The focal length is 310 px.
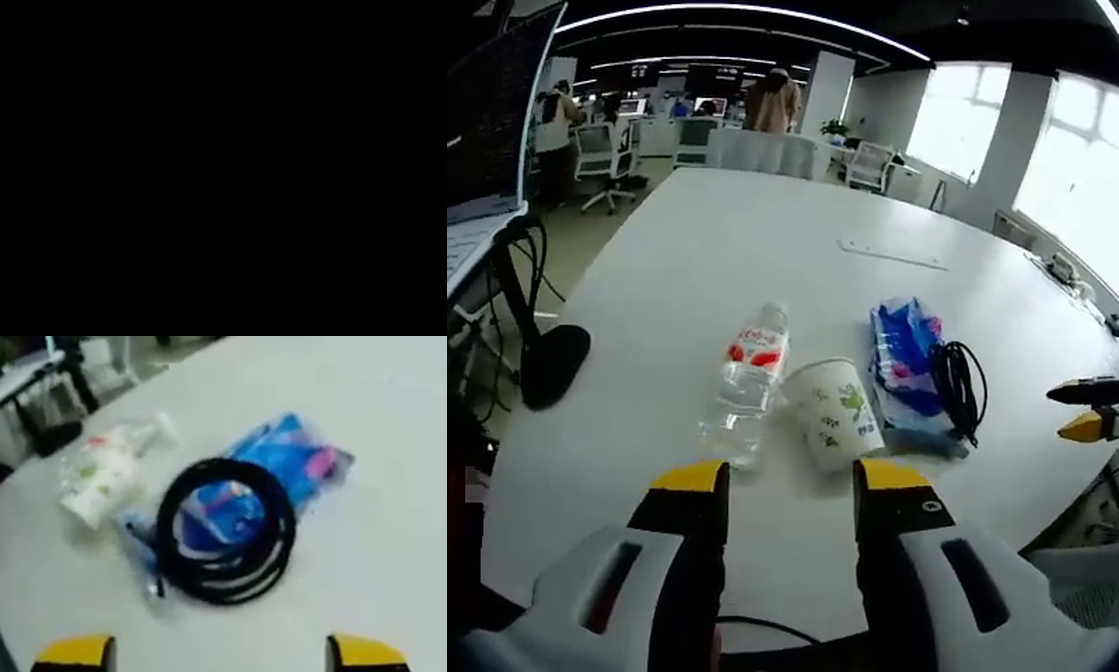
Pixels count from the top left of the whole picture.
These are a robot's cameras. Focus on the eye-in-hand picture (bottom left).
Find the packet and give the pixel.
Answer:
(278, 469)

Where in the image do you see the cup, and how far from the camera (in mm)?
(91, 482), 285 mm

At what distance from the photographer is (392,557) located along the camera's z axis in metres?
0.212

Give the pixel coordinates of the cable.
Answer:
(226, 528)

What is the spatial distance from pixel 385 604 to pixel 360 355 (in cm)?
50.5

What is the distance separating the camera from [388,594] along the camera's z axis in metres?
0.192

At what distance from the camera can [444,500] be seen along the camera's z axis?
234mm

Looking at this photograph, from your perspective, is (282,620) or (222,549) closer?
(282,620)

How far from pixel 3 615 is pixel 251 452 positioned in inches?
11.70

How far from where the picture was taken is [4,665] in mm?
226

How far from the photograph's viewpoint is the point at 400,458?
0.288m

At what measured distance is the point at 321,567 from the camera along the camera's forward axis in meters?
0.223

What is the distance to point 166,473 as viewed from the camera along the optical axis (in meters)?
0.359

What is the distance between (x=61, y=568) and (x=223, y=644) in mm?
186

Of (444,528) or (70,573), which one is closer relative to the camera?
(444,528)

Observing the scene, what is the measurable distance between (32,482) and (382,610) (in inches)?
19.64

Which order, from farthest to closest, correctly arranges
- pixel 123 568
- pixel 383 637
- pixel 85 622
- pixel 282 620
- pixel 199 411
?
pixel 199 411
pixel 123 568
pixel 85 622
pixel 282 620
pixel 383 637

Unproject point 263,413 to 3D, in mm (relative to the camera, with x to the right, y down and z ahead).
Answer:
(55, -122, 414)

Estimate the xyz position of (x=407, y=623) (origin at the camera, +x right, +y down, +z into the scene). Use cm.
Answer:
(12.2, 7.9, 17.2)

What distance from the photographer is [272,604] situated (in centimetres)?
21.1
